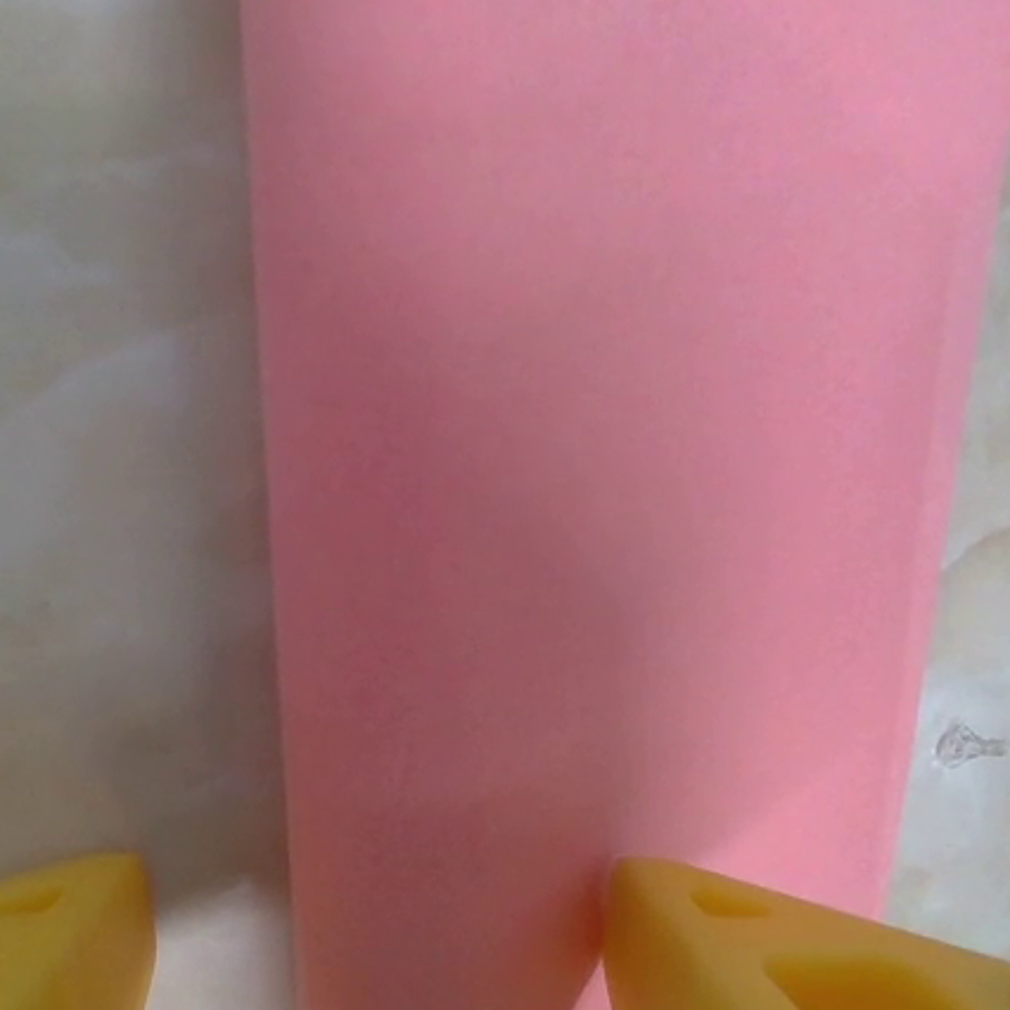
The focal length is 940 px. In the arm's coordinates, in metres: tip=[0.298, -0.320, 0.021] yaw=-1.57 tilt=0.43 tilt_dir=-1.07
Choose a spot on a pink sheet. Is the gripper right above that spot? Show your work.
Pink sheet: at (619, 252)
Going straight down, the gripper lands at: (365, 877)
Offset right in the image: about 0.024 m
Offset up in the image: about 0.063 m
Image right, in the arm's axes = (cos(yaw), sin(yaw)) = (cos(-1.57), sin(-1.57)) = (0.001, -1.000)
Image up, in the arm's axes = (-sin(yaw), cos(yaw)) = (1.000, 0.001)
Move = offset right * image right + offset up * image up = 0.024 * (0.001, -1.000) + 0.063 * (1.000, 0.001) = (0.063, -0.024) m
New position = tip + move = (0.298, -0.320) + (0.063, -0.024) = (0.361, -0.344) m
Length of the move = sqrt(0.063^2 + (-0.024)^2) = 0.067 m
Lined up (within 0.02 m)? 0.067 >= 0.02, so no
